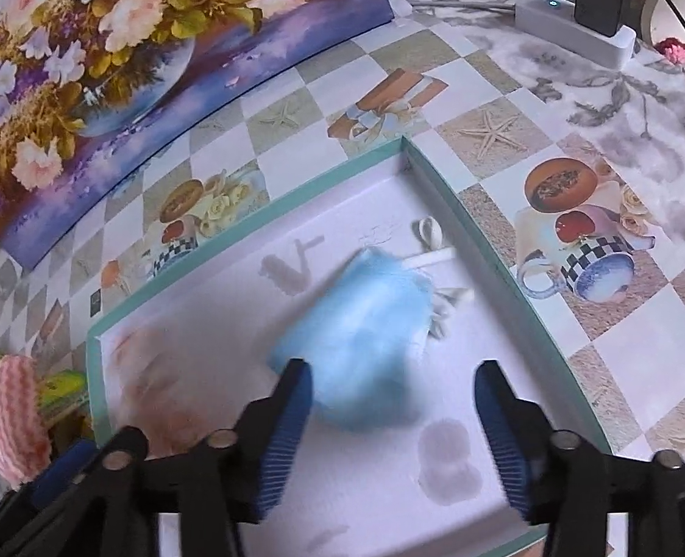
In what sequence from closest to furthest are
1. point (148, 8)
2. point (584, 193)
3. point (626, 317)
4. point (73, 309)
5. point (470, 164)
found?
point (626, 317) → point (584, 193) → point (470, 164) → point (148, 8) → point (73, 309)

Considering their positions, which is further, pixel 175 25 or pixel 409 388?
pixel 175 25

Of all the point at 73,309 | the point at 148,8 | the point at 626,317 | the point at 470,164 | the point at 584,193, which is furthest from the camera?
the point at 73,309

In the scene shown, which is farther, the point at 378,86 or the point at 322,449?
the point at 378,86

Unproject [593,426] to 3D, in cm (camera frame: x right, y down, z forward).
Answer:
(11.0, 6.9, 13.1)

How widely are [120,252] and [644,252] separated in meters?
0.428

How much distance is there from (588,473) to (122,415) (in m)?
0.301

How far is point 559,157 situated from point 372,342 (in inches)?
6.81

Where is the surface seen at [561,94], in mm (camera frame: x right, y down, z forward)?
(166, -144, 229)

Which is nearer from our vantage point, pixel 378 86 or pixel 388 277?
pixel 388 277

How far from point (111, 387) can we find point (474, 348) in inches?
10.69

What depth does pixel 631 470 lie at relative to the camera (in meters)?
0.060

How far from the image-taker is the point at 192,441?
0.218 m

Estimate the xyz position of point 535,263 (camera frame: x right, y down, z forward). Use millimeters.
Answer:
(109, -8, 192)

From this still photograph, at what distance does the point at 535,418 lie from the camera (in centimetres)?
8.0

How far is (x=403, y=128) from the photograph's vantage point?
10.32 inches

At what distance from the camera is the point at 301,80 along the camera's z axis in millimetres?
325

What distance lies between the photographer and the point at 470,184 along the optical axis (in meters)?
0.226

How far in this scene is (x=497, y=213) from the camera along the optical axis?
0.212 metres

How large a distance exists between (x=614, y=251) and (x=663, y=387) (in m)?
0.086

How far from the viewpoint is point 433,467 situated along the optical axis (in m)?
0.169

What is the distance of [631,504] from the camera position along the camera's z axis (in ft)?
0.179

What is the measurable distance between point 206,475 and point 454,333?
0.503 feet
